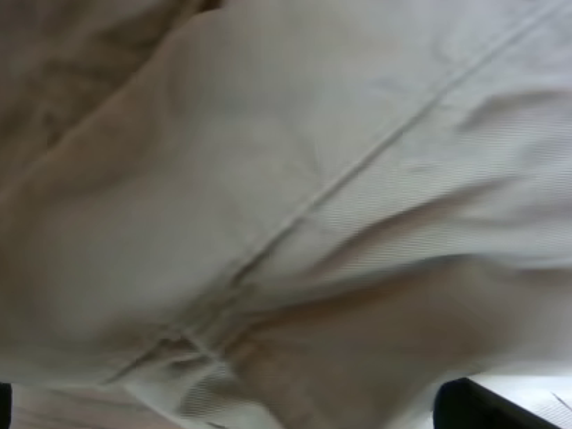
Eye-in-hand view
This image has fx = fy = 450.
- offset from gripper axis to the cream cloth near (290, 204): 1.6 centimetres right, 3.3 centimetres up
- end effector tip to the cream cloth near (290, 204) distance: 4.4 centimetres
